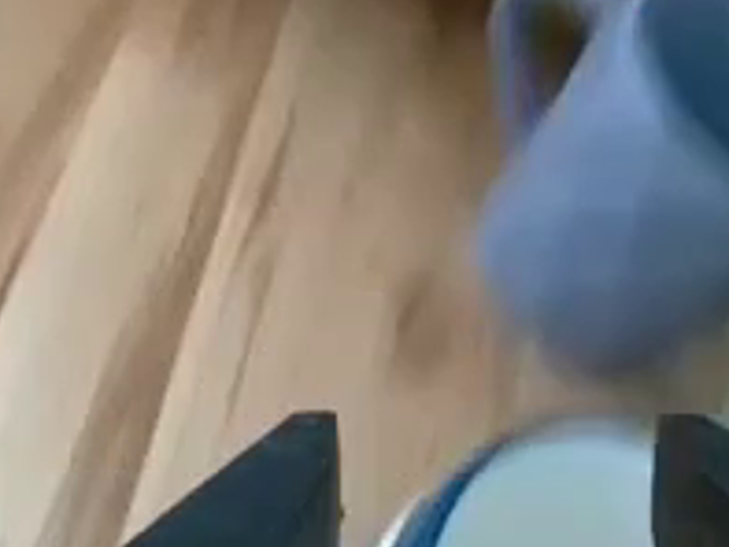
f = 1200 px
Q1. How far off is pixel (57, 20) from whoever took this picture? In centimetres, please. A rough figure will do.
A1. 35 centimetres

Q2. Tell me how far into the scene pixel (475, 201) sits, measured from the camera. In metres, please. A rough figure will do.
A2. 0.38 metres

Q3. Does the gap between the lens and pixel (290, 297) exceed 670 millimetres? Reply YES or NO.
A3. NO

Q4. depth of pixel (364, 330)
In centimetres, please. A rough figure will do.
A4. 34 centimetres

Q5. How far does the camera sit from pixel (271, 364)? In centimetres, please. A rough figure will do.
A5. 32 centimetres

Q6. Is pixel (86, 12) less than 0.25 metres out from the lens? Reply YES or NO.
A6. NO

